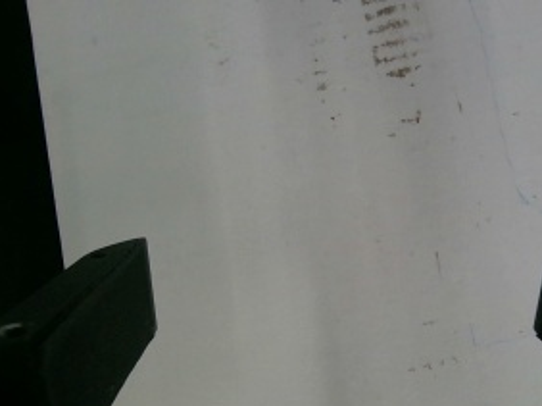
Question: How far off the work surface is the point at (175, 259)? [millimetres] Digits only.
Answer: 0

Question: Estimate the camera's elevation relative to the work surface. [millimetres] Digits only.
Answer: 273

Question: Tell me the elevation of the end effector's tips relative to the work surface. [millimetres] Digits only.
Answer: 161

